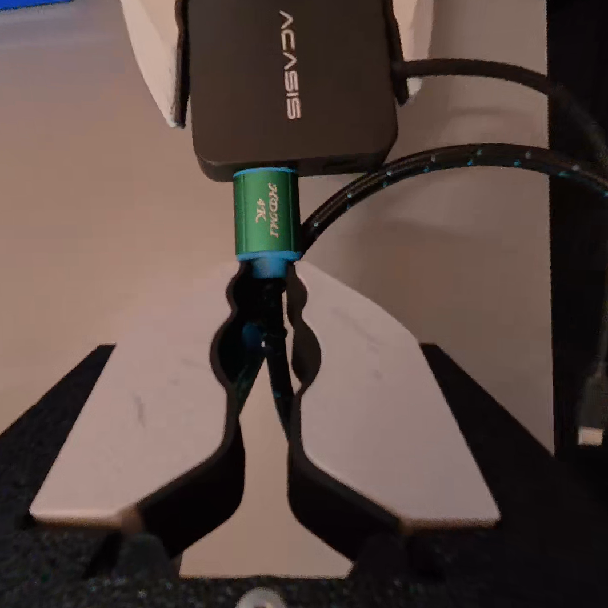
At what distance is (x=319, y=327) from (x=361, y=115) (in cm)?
7.2

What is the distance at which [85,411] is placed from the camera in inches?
2.95

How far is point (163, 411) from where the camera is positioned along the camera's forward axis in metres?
0.08

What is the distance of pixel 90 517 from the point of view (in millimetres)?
60

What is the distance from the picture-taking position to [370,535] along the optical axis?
0.221 feet

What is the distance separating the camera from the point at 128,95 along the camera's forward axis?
0.28 m

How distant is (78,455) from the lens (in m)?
0.07

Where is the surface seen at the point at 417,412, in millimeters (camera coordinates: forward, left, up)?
(80, -19, -19)

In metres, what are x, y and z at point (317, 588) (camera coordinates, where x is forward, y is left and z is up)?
(0.052, -0.001, -0.032)

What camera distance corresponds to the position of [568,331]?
325 mm

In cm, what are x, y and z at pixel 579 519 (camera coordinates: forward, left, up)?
(6.6, -3.7, -2.9)

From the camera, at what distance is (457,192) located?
277mm

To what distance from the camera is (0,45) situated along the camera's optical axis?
27.9 cm
